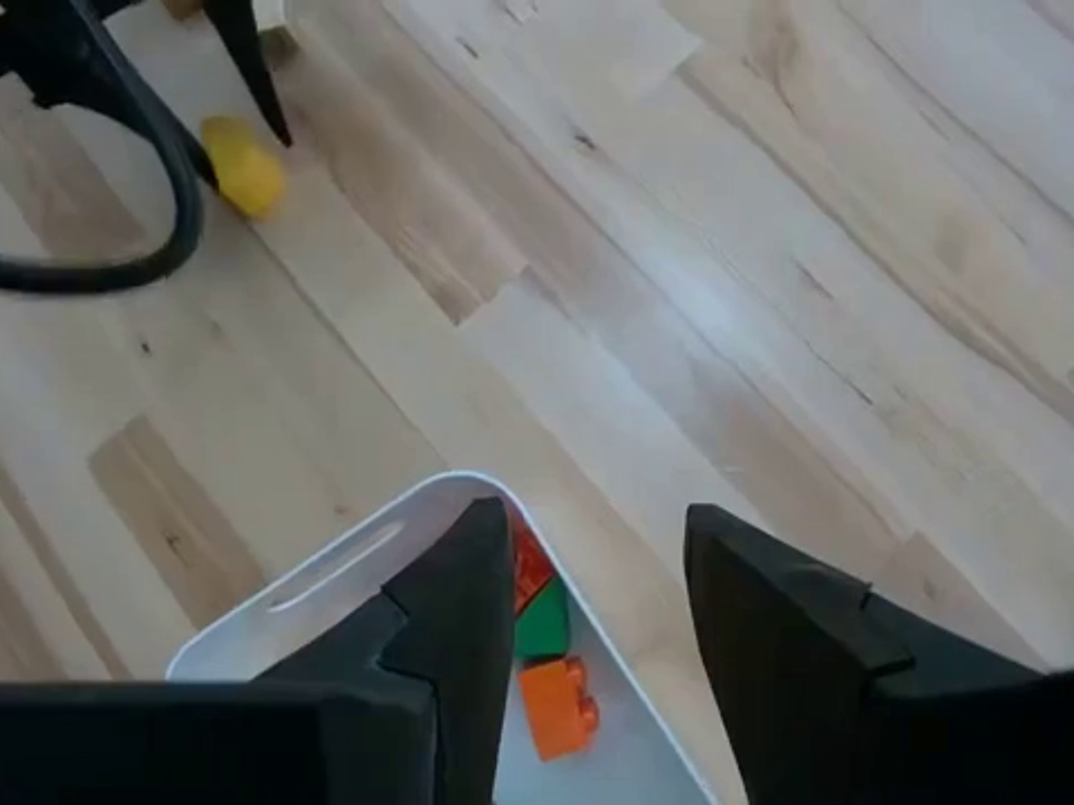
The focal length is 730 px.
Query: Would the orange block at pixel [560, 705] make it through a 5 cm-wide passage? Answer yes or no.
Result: Yes.
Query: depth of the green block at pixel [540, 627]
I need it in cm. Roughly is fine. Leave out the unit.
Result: 28
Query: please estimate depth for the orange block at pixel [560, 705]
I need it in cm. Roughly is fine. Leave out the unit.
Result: 27
